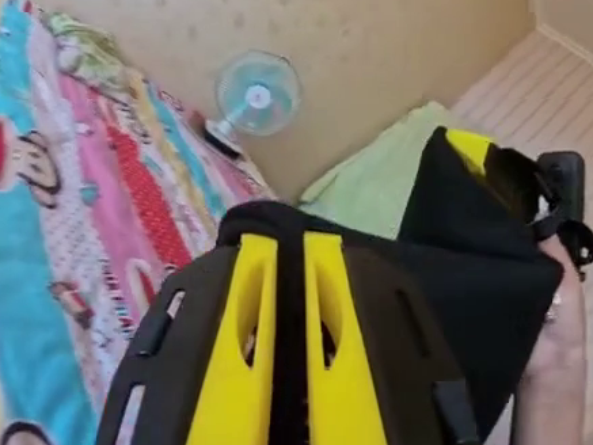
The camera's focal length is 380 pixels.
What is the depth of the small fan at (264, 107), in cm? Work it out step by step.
True span ≈ 42.3 cm
Edge pixels: (216, 94), (293, 115)
Span in the image = √((293 - 216)² + (115 - 94)²) = 80 px
Distance = focal length × true span / span in the image = 380 × 42.3 / 80 = 200.9 cm
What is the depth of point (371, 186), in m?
2.95
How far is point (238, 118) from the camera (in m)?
1.95
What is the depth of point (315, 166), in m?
3.01
